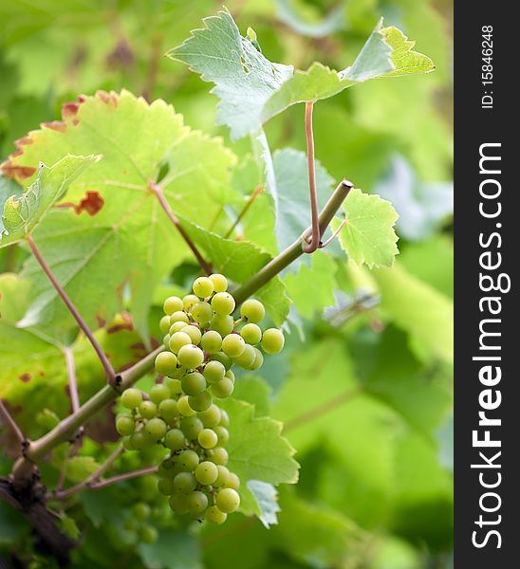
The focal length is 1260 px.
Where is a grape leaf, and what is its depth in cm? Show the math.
Position in the image: (279, 82)
Opposite edges: (167, 55), (433, 64)
Size in pixels = √((433 − 167)² + (64 − 55)²) = 266 px
Physical size ≈ 14.0 cm
Depth = focal length × physical size / size in pixels = 1260 × 14.0 / 266 = 66.3 cm
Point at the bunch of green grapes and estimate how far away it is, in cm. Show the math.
Position in the image: (195, 395)
Opposite edges: (178, 513), (218, 274)
Size in pixels = √((218 − 178)² + (513 − 274)²) = 242 px
Physical size ≈ 13.2 cm
Depth = focal length × physical size / size in pixels = 1260 × 13.2 / 242 = 68.7 cm
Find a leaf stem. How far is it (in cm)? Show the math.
Position in the image: (72, 311)
Opposite edges: (27, 235), (114, 379)
Size in pixels = √((114 − 27)² + (379 − 235)²) = 168 px
Physical size ≈ 9.2 cm
Depth = focal length × physical size / size in pixels = 1260 × 9.2 / 168 = 69.0 cm
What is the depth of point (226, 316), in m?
0.664
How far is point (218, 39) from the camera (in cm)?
66.8
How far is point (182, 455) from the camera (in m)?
0.691
